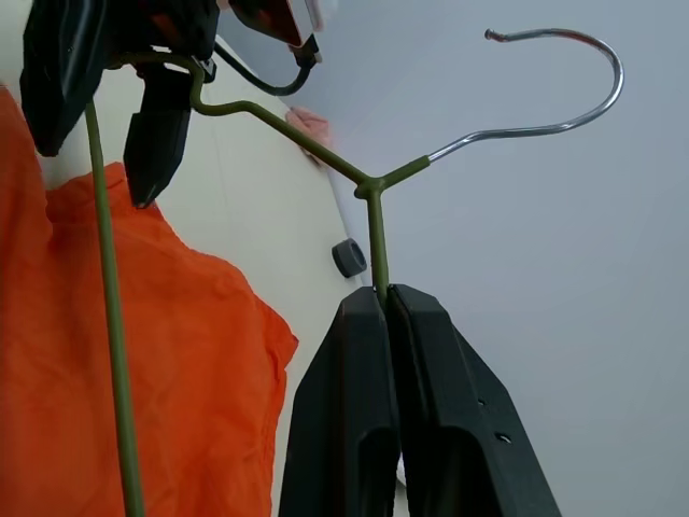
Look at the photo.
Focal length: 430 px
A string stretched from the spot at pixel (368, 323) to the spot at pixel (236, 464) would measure 0.254 meters.
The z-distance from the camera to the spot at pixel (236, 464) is 0.282 meters.
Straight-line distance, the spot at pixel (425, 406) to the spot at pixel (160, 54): 0.192 meters.
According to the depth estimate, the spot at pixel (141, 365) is 0.259 meters from the camera.
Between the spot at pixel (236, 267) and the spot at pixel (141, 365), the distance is 0.194 meters.
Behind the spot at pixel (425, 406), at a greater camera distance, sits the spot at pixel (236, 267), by 0.381 meters.
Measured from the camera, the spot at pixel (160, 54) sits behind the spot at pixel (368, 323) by 0.112 meters.
